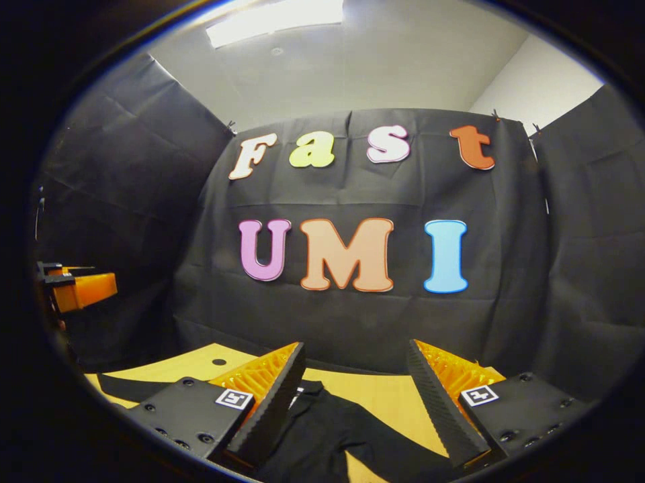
> Could you estimate how far the surface at [361, 257] is from the camera? Round it.
From the viewpoint of this photo, the surface at [361, 257] is 0.82 meters away.
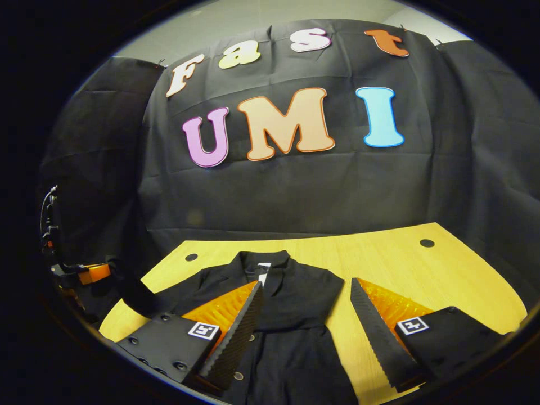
> Could you estimate how far the surface at [378, 265] is from the camera? Round it.
From the viewpoint of this photo, the surface at [378, 265] is 0.41 meters away.
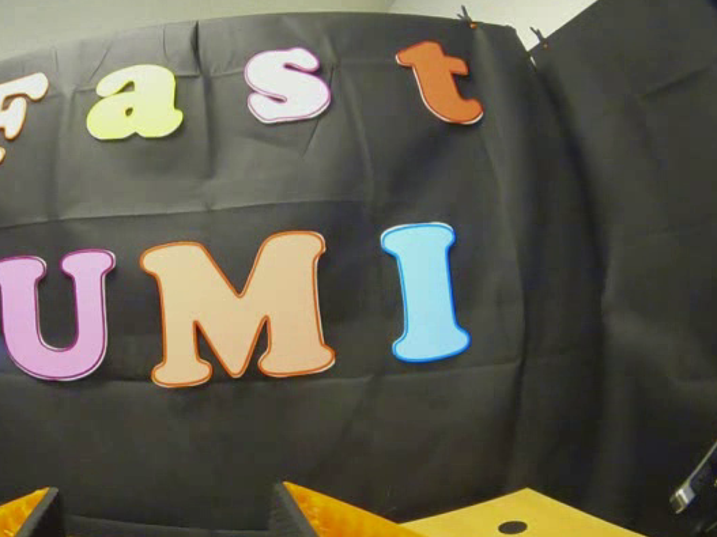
> Could you estimate how far the surface at [170, 325] is from the camera? Round it.
From the viewpoint of this photo, the surface at [170, 325] is 0.71 meters away.
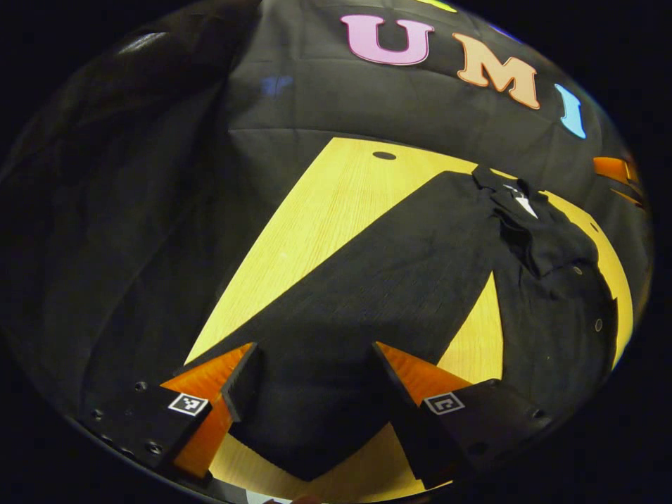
> Could you estimate how far the surface at [471, 355] is from the camera? Round it.
From the viewpoint of this photo, the surface at [471, 355] is 0.13 meters away.
